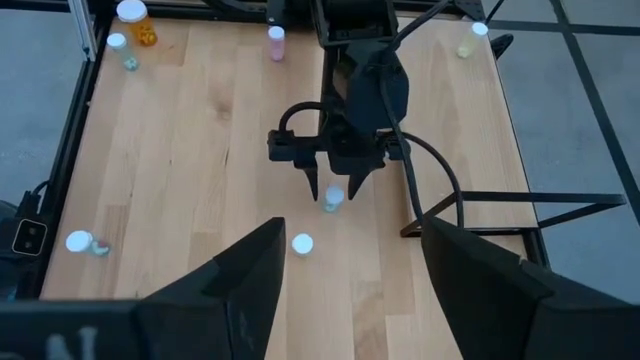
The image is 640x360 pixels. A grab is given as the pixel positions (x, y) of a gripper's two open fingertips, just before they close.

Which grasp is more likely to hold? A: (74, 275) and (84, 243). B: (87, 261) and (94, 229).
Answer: B

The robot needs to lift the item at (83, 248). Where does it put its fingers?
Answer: [[83, 261], [99, 228]]

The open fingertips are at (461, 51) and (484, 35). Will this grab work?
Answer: Yes

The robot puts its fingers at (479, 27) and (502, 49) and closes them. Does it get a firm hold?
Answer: No

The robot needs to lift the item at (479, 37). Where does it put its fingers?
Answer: [[459, 34], [482, 48]]

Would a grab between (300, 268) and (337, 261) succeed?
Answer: No

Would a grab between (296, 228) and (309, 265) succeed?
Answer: Yes

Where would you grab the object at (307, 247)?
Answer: [[285, 242], [318, 251]]

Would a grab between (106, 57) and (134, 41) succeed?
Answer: Yes

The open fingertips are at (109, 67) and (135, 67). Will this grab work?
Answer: No

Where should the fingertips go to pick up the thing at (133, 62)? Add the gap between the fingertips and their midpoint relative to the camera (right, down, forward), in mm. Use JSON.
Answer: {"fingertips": [[110, 58], [137, 46]], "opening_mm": 47, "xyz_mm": [-332, -210, 541]}

